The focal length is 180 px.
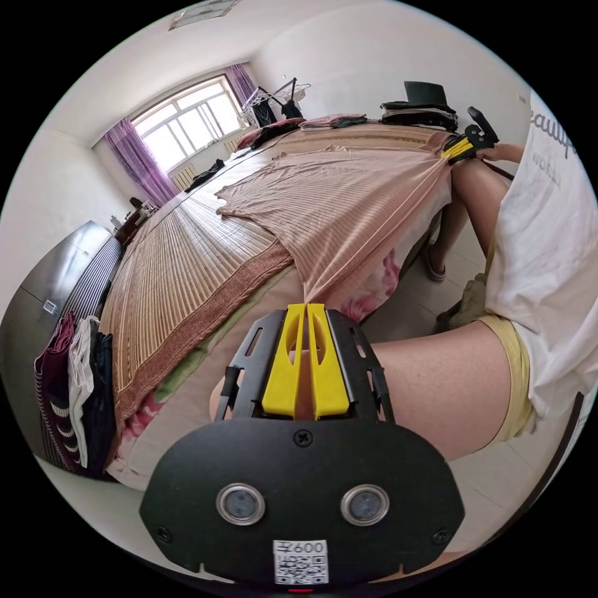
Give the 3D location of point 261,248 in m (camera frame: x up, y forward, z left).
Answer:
(0.106, 0.323, 0.078)

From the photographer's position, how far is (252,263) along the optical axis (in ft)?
0.963

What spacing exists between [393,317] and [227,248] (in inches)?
31.94

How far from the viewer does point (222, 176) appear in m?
0.920

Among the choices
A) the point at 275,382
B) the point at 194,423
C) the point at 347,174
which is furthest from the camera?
the point at 347,174

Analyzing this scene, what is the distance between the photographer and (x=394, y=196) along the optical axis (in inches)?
12.54

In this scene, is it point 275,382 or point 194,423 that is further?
point 194,423

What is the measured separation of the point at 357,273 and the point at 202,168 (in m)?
5.065

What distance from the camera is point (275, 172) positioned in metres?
0.573

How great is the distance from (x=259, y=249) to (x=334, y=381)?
0.303m

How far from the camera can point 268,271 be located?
271mm

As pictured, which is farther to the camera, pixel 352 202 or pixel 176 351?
pixel 352 202

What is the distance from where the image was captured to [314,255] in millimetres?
279

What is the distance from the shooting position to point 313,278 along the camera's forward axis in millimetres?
272

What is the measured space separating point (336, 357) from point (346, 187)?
1.311 feet

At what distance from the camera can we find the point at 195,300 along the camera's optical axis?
0.302 meters

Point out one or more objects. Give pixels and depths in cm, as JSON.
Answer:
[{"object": "bamboo mat", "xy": [180, 261], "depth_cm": 42.6}]

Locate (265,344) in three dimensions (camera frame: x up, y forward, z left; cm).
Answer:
(-2.2, 8.9, 1.9)
